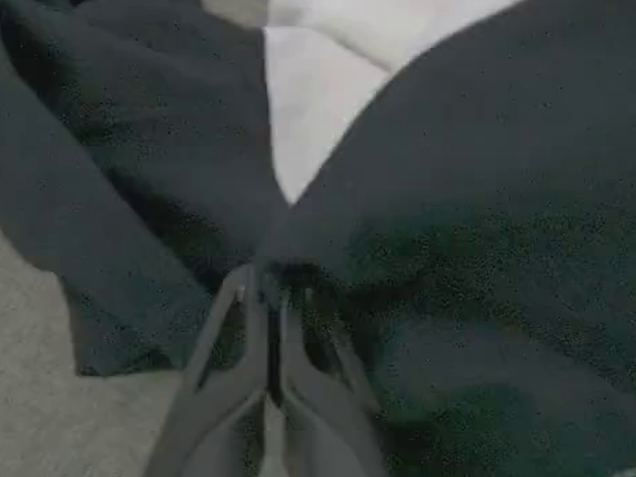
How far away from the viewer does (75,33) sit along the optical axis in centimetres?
16.8

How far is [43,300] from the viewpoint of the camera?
0.173 meters

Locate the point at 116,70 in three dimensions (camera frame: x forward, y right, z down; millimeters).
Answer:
(169, -52, -43)

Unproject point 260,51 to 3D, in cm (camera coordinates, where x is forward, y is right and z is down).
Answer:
(19.7, -1.7, -5.5)

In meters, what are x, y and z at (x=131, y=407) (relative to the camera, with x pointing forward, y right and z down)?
(0.166, -0.046, 0.042)

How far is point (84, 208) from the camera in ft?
0.499

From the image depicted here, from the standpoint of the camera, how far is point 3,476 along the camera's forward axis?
161 mm

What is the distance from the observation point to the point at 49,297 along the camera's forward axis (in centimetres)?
17.3

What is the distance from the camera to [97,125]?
0.168 metres

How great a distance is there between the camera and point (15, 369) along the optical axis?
0.167 meters

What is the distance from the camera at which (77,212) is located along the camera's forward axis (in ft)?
0.499

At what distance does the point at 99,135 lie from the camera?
0.168m
